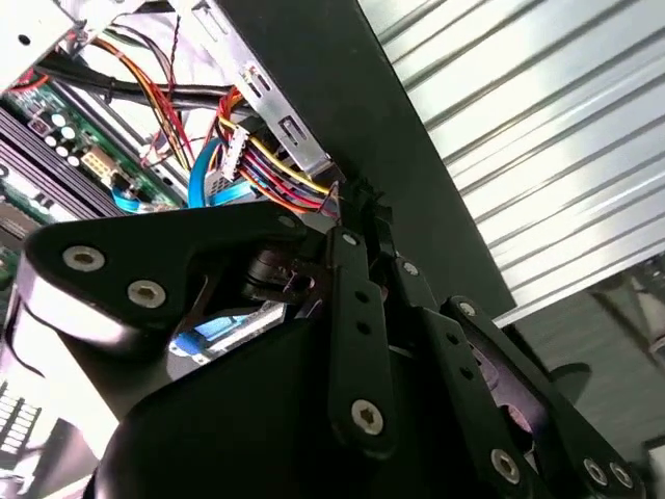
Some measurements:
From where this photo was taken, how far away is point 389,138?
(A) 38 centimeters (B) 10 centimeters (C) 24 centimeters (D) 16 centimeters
(D) 16 centimeters
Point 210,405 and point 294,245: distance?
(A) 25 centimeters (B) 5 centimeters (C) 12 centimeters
(B) 5 centimeters
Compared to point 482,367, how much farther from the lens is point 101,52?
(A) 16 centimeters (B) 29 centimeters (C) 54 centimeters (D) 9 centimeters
(A) 16 centimeters
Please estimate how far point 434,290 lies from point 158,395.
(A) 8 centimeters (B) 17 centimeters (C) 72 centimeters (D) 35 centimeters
(B) 17 centimeters
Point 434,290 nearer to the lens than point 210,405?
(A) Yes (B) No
(B) No
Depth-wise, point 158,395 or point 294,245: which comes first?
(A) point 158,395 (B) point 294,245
(A) point 158,395
